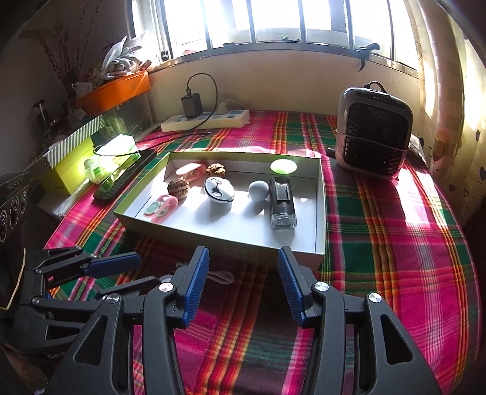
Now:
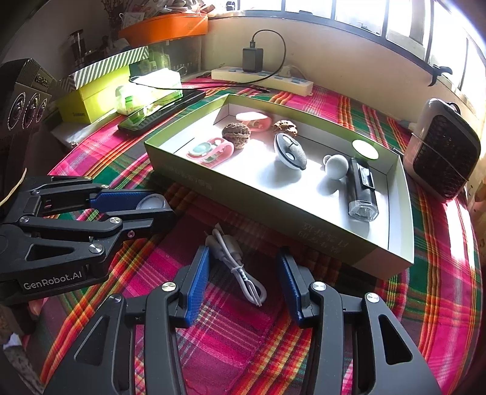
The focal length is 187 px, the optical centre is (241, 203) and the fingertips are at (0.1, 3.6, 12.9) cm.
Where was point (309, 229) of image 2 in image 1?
[229, 250]
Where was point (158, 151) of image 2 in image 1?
[124, 217]
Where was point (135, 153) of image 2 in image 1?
[110, 218]
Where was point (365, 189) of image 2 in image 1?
[280, 203]
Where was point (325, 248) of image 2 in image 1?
[248, 260]
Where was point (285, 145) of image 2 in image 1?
[213, 186]
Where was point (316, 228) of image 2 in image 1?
[234, 248]
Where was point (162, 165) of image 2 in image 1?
[130, 225]
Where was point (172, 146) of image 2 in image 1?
[133, 211]
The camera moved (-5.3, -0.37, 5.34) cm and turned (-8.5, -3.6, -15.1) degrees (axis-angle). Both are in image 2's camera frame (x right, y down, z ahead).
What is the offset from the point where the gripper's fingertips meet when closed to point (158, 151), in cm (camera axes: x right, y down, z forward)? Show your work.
In image 1: (124, 217)
Lens distortion: too large to triangulate
Depth by eye ≈ 14.6 cm
Right of the camera ≈ -7.2 cm
Down from the camera ≈ -4.5 cm
From the fingertips = (right, down, depth) − fingertips = (-7.2, -4.5, 14.6) − (0.1, 3.6, 12.9) = (-7.3, -8.1, 1.7) cm
If I closed now, would that point be between the fingertips? no
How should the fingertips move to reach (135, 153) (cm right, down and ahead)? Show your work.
In image 1: (110, 218)
Lens distortion: too large to triangulate
Depth by eye ≈ 20.3 cm
Right of the camera ≈ -13.5 cm
Down from the camera ≈ -6.4 cm
From the fingertips = (right, down, depth) − fingertips = (-13.5, -6.4, 20.3) − (0.1, 3.6, 12.9) = (-13.6, -10.0, 7.4) cm
If I closed now, would that point be between the fingertips? no
